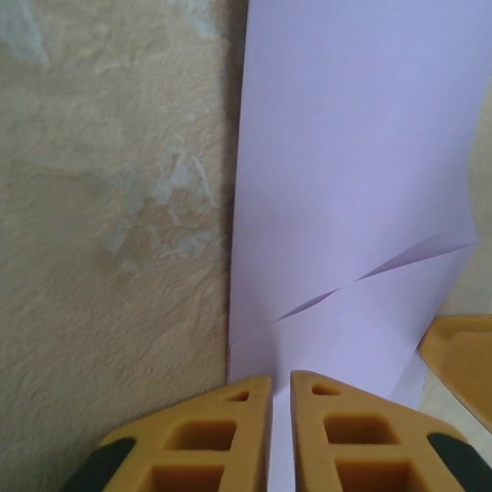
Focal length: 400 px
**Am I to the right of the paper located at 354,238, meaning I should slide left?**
No

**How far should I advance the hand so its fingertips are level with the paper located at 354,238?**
Approx. 2.1 cm.

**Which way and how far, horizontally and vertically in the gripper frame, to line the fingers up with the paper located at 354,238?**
Right 1.9 cm, up 2.9 cm.

